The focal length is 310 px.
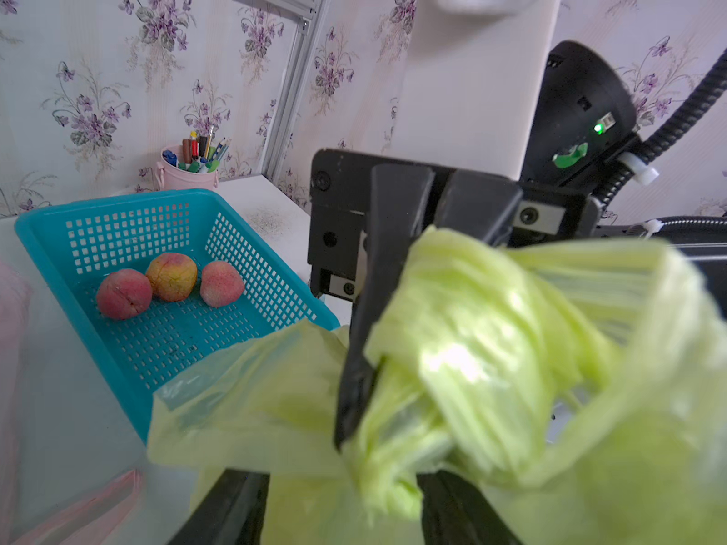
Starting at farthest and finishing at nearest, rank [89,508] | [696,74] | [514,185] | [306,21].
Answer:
[306,21] > [696,74] > [89,508] > [514,185]

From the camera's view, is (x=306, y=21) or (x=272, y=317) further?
(x=306, y=21)

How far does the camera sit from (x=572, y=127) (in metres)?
0.16

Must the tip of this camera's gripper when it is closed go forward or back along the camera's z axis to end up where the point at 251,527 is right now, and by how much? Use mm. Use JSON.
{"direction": "back", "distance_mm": 19}

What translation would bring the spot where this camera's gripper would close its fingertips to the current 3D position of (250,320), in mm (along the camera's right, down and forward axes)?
(-183, 26, 404)

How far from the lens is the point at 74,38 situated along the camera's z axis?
409 mm

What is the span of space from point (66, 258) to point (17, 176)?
0.616 feet

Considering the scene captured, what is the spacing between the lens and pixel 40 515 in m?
0.26

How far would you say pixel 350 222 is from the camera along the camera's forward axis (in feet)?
0.39

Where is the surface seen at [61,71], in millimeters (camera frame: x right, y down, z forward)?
(-441, -275, 416)

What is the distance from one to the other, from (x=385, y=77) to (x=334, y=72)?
136mm

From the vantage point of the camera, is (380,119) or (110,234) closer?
(110,234)

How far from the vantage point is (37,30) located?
1.227ft

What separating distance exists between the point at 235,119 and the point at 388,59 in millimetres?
378

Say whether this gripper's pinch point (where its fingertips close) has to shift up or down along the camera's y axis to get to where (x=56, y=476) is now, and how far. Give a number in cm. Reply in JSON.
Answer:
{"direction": "down", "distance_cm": 13.8}

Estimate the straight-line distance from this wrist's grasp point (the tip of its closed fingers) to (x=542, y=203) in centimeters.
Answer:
9.8

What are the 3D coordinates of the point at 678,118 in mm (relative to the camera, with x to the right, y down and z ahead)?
(144, -67, 149)

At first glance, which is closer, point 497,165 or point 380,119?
point 497,165

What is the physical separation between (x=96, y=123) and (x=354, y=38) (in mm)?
542

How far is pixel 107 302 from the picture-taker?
14.69 inches

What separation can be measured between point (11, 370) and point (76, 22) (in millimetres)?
440

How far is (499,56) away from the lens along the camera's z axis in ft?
0.30

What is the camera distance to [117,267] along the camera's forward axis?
450 mm

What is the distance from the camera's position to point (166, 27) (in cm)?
49.4

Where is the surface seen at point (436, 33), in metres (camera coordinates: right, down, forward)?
(0.022, -0.068, 0.093)

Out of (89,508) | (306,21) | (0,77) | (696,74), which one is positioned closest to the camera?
(89,508)

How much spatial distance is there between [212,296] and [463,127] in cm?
45.4
